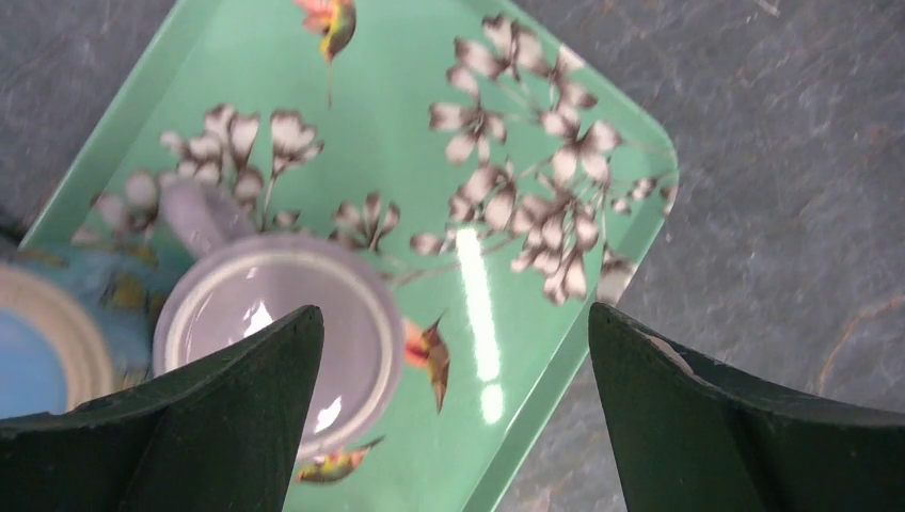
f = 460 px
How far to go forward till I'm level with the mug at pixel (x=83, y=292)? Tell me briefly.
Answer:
Close to 13 mm.
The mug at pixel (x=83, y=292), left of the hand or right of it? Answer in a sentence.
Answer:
The answer is left.
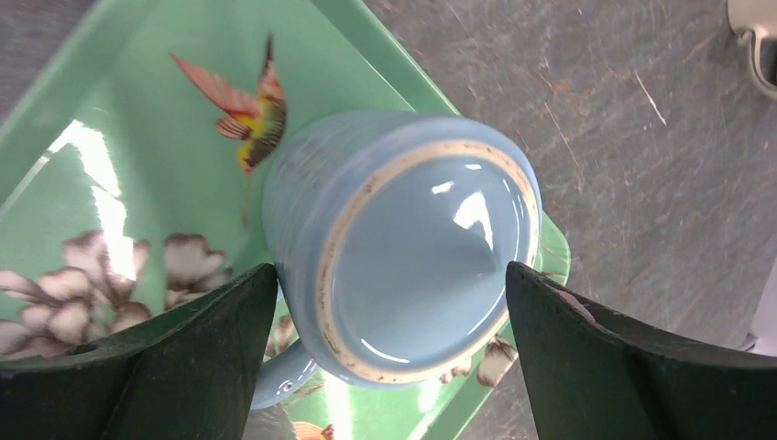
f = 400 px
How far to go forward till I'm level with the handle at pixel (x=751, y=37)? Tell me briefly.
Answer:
Close to 224 mm.
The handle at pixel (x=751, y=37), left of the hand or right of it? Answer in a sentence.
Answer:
The answer is right.
